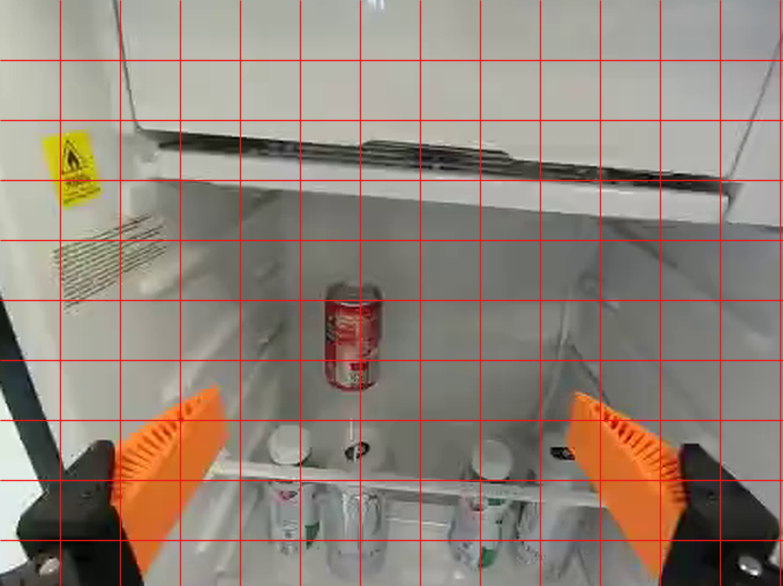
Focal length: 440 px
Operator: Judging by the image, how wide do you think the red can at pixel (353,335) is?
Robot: 54 millimetres
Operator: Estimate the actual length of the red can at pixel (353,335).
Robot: 112 millimetres
